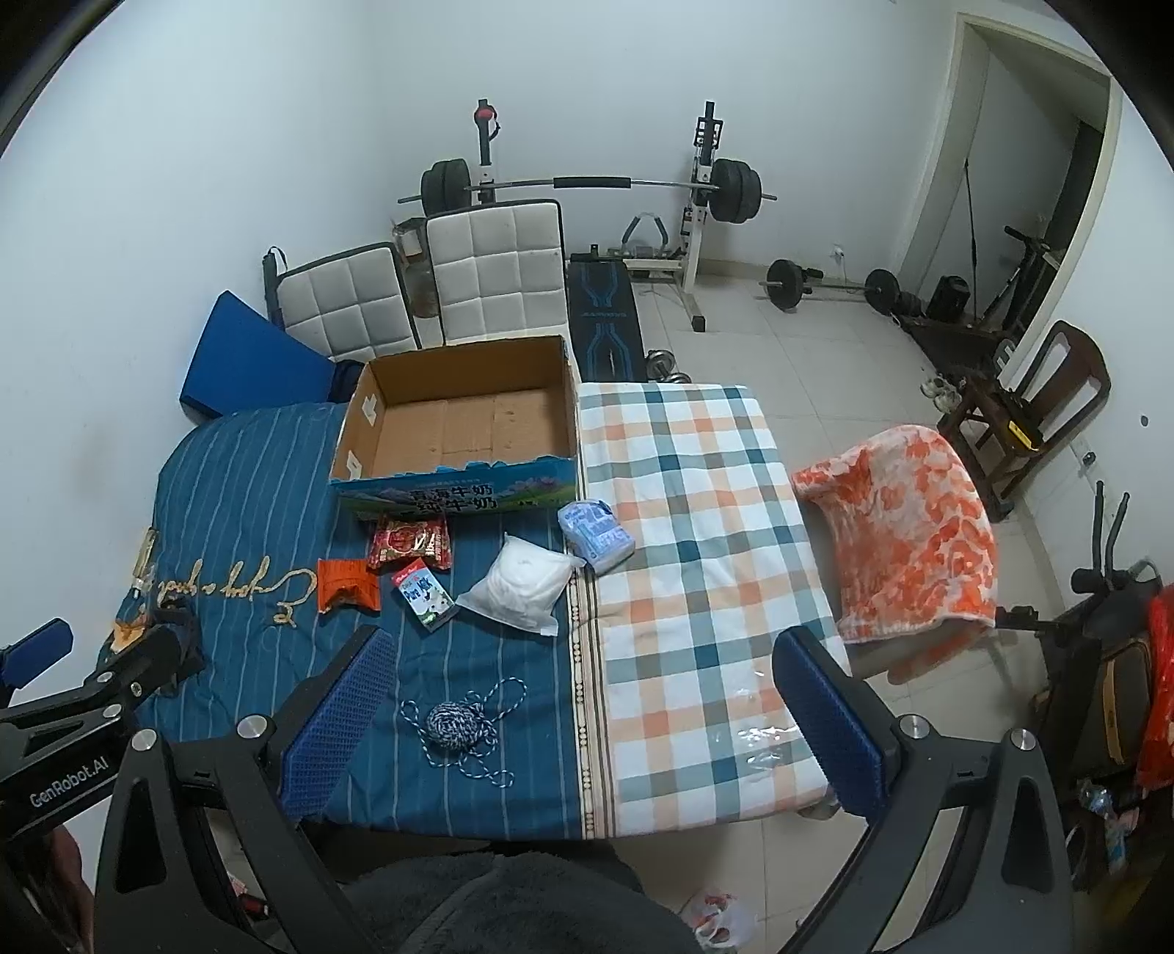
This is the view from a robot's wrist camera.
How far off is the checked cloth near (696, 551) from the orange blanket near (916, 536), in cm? 37.6 cm
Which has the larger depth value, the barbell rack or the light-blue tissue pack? the barbell rack
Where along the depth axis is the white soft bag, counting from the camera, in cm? 50.8 cm
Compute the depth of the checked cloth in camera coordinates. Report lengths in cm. 58.3 cm
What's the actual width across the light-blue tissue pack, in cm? 6.8 cm
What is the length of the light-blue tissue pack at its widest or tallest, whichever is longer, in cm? 10.2 cm
